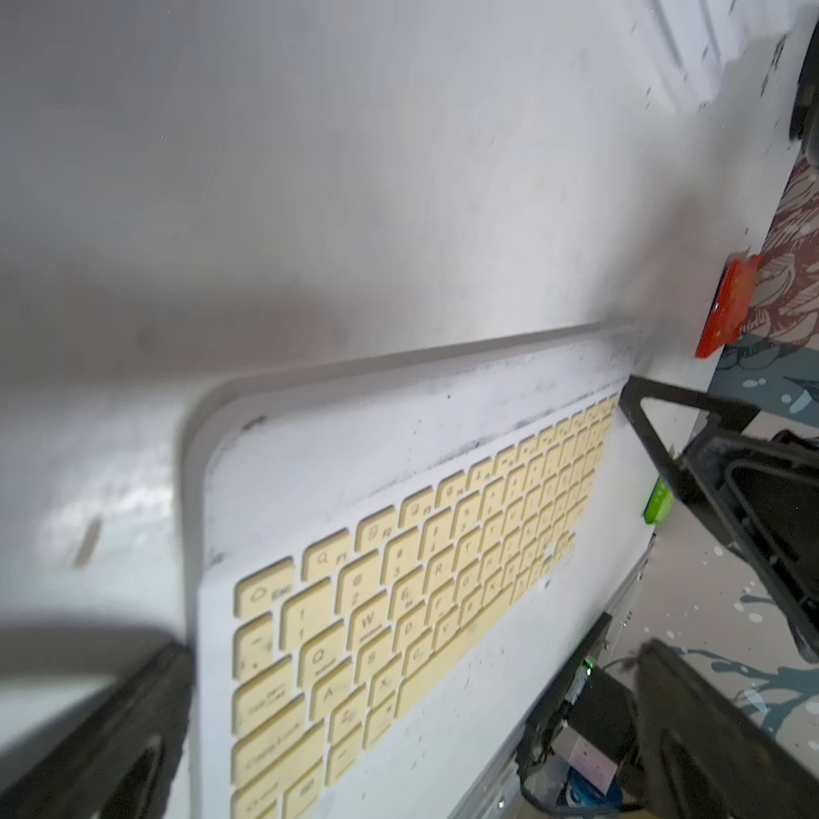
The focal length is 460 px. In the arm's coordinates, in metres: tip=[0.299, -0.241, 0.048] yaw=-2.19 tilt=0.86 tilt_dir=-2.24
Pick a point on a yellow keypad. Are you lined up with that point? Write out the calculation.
Yellow keypad: pixel (355, 629)
Spot straight below the gripper: (321, 582)
Gap right in the picture: about 0.009 m
Gap up in the picture: about -0.025 m
Picture right, in the arm's axes = (cos(yaw), sin(yaw)) = (cos(-2.19), sin(-2.19)) = (-0.580, -0.814)
Picture up, in the arm's axes = (-sin(yaw), cos(yaw)) = (0.814, -0.580)
Move = gap right * picture right + gap up * picture up = 0.009 * (-0.580, -0.814) + (-0.025) * (0.814, -0.580) = (-0.026, 0.007) m
New position = tip + move = (0.299, -0.241) + (-0.026, 0.007) = (0.273, -0.234) m
Distance to move = sqrt((-0.026)^2 + 0.007^2) = 0.027 m
Lined up (within 0.02 m)? 0.027 >= 0.02, so no
